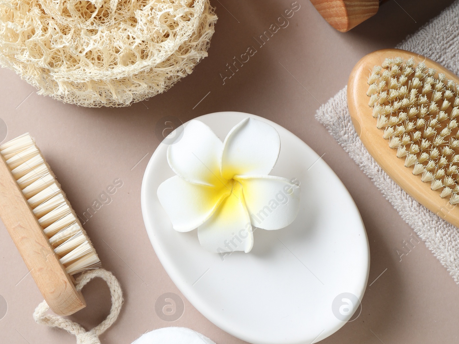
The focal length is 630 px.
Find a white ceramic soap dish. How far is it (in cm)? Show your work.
Location: (278, 261)
Edge pixels: (141, 196), (362, 296)
Size in pixels = √((362 − 141)² + (296 − 196)²) = 243 px
Actual size ≈ 10.5 cm
Distance from the camera = focal length × actual size / size in pixels = 630 × 10.5 / 243 = 27.2 cm
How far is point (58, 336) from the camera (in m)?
0.286
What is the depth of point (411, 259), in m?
0.286
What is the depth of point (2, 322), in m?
0.287
